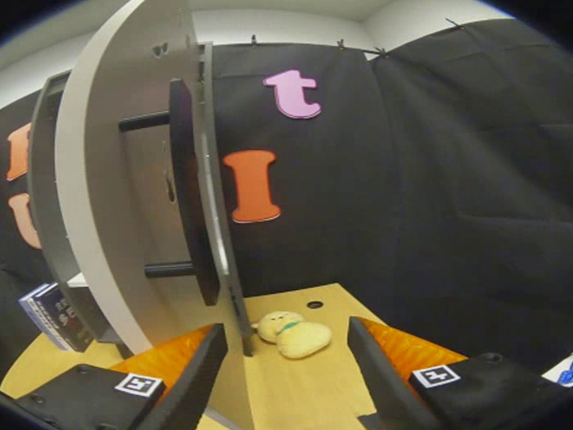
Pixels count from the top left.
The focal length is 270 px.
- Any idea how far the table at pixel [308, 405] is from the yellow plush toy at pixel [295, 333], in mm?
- 248 mm
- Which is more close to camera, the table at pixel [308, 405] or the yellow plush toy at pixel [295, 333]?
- the table
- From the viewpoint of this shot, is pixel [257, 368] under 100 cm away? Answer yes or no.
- yes
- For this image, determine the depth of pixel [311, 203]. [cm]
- 110.3 cm
